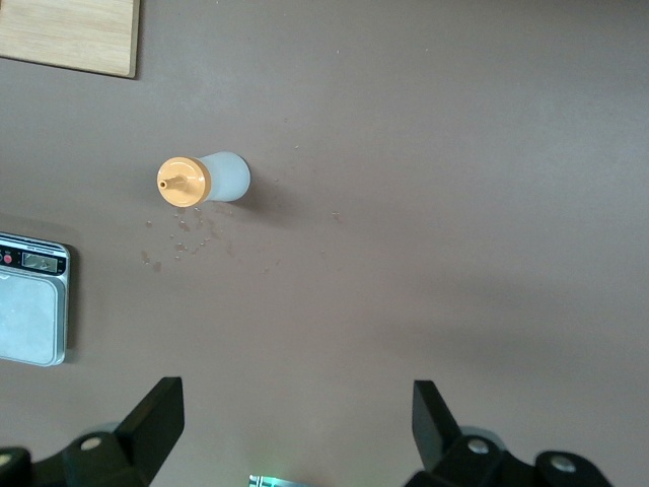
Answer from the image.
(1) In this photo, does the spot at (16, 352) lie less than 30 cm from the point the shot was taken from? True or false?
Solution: false
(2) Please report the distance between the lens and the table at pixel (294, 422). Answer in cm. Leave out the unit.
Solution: 64.7
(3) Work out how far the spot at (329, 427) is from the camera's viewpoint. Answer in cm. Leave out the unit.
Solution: 64.4
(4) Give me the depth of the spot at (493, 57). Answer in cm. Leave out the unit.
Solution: 51.6
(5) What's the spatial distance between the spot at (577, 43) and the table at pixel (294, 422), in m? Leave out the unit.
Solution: 0.688
